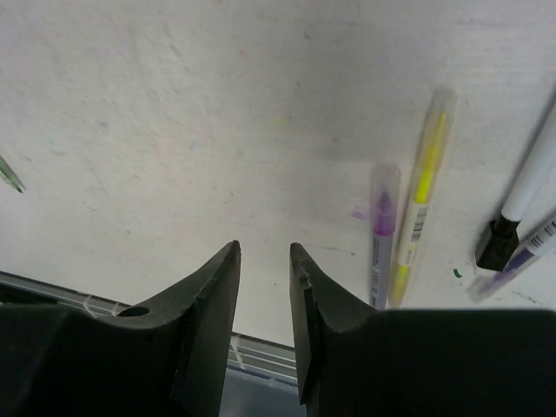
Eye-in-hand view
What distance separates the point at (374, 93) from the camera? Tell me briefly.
From where the picture was taken, the point at (374, 93) is about 14.6 cm away.
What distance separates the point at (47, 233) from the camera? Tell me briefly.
From where the picture was taken, the point at (47, 233) is about 33.3 cm away.
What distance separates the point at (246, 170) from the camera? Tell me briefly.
From where the picture was taken, the point at (246, 170) is about 19.8 cm away.
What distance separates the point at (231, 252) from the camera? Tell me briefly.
From where the picture was taken, the point at (231, 252) is about 13.6 cm away.
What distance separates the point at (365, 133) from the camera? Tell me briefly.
From where the picture was taken, the point at (365, 133) is about 15.9 cm away.
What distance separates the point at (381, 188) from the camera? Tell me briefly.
From where the picture was taken, the point at (381, 188) is about 17.7 cm away.
